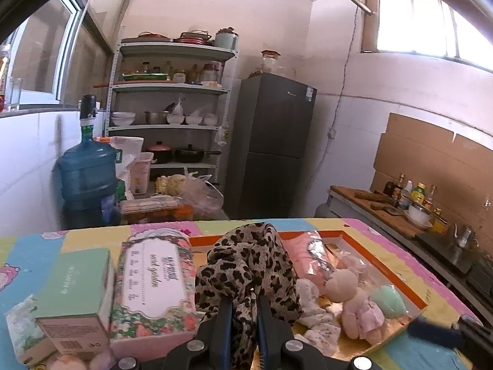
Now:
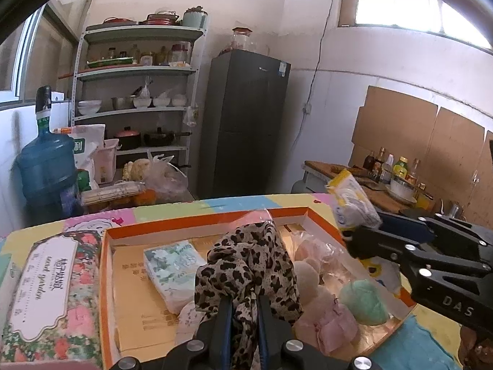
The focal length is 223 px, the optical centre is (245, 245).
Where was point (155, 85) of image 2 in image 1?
[187, 103]
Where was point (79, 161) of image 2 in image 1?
[117, 171]
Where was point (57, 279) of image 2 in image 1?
[170, 272]
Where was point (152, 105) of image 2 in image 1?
[185, 122]
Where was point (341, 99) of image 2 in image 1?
[364, 125]
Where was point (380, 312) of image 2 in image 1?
[400, 308]
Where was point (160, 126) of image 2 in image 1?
[190, 143]
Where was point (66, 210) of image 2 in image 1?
[105, 217]
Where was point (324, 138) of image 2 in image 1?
[347, 163]
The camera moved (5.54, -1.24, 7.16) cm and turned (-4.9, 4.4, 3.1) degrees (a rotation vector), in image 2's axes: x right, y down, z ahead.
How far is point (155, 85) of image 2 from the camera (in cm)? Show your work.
Same point in image 1: (187, 103)
Lens distortion: too large to triangulate
Estimated depth ≈ 143.9 cm
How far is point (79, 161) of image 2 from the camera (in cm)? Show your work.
Same point in image 1: (117, 171)
Lens distortion: too large to triangulate
Estimated depth ≈ 82.3 cm
